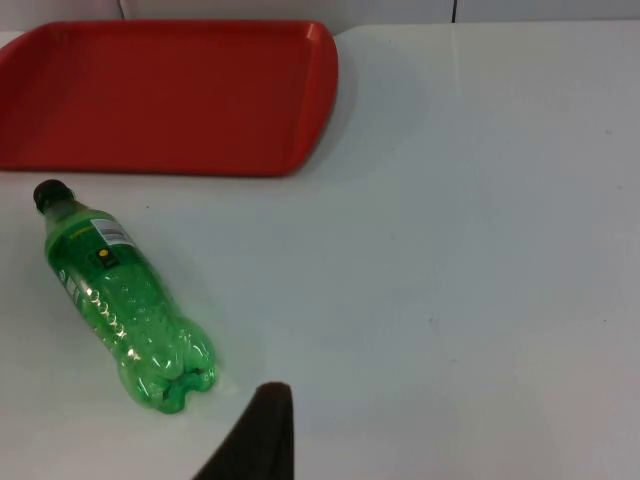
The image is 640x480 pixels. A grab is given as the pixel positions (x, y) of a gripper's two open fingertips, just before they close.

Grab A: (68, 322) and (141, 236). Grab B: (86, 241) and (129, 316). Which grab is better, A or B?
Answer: A

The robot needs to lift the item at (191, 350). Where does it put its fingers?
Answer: [[55, 304], [155, 251]]

